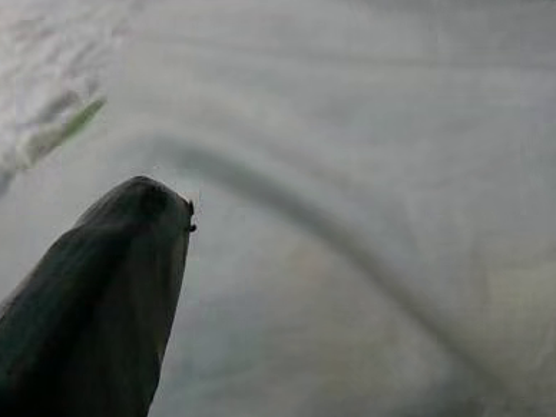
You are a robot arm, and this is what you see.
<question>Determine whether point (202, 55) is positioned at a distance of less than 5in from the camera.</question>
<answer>No</answer>
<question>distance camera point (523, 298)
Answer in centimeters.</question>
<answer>13.5cm</answer>
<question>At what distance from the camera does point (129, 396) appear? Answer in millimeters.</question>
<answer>78mm</answer>
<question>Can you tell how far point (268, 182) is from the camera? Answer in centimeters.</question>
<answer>17.7cm</answer>
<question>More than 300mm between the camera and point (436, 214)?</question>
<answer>No</answer>
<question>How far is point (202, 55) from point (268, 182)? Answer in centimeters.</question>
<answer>9.9cm</answer>
